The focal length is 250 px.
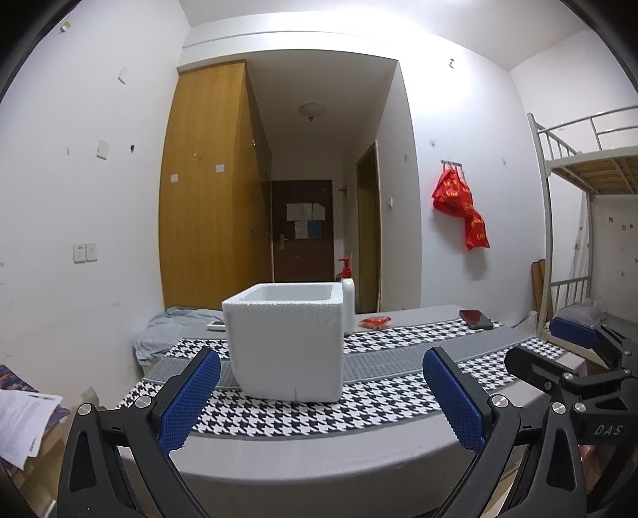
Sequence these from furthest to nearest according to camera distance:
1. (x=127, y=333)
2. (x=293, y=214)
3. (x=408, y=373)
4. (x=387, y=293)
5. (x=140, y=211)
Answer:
(x=293, y=214) > (x=387, y=293) > (x=140, y=211) > (x=127, y=333) > (x=408, y=373)

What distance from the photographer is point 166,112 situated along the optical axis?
128.7cm

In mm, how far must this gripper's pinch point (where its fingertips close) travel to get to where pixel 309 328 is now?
201

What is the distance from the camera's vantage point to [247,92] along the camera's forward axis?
1.602m

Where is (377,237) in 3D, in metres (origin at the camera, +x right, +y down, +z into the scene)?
(0.664, -0.473, 2.839)

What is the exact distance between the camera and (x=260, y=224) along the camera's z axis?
288.8cm

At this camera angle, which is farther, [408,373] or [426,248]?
[426,248]

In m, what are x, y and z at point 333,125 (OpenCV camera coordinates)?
(0.169, -2.048, 2.857)

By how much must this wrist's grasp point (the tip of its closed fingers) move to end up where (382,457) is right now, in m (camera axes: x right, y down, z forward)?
(0.072, 0.176, 0.093)

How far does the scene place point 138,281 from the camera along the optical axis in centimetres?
122.1

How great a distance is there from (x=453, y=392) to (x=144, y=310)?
169.5 cm

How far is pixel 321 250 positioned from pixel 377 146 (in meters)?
2.229

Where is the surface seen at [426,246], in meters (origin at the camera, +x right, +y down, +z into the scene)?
(0.727, -0.212, 1.579)

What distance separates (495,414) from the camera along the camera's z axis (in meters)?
0.058

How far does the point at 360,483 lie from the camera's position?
0.671 ft

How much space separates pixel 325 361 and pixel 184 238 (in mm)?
1569

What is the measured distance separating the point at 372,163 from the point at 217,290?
2082 millimetres

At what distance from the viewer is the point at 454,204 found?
1.446m

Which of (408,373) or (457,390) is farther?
(408,373)

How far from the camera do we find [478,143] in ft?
4.968

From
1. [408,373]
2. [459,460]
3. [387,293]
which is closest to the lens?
[459,460]

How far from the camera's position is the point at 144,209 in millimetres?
1256

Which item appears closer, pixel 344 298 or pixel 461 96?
pixel 344 298

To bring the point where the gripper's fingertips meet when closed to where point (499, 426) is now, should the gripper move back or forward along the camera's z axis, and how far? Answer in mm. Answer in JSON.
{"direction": "back", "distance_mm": 79}

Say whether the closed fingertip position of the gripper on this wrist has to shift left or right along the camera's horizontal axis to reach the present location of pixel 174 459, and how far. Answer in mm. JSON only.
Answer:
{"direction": "left", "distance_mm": 178}

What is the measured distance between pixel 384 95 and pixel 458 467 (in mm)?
2591

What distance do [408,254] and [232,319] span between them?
1683 millimetres
